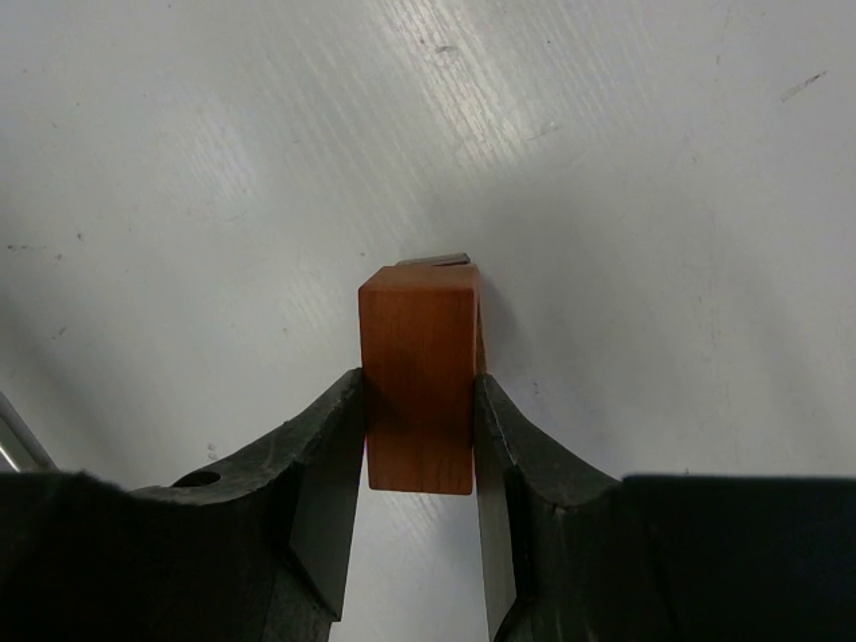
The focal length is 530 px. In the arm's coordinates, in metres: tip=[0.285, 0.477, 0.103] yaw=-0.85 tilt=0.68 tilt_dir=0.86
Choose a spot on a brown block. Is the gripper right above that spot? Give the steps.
Brown block: pixel (417, 308)
Going straight down, the gripper lands at: (419, 384)
Gap right in the image: about 0.001 m
Gap up in the image: about 0.024 m
Image right, in the arm's axes = (cos(yaw), sin(yaw)) = (cos(-0.85), sin(-0.85)) = (0.660, -0.751)
Image up, in the arm's axes = (-sin(yaw), cos(yaw)) = (0.751, 0.660)
Move = gap right * image right + gap up * image up = 0.001 * (0.660, -0.751) + 0.024 * (0.751, 0.660) = (0.019, 0.015) m
New position = tip + move = (0.285, 0.477) + (0.019, 0.015) = (0.304, 0.492) m
Length of the move = sqrt(0.019^2 + 0.015^2) = 0.024 m
Lined up (within 0.02 m)? 0.024 >= 0.02, so no
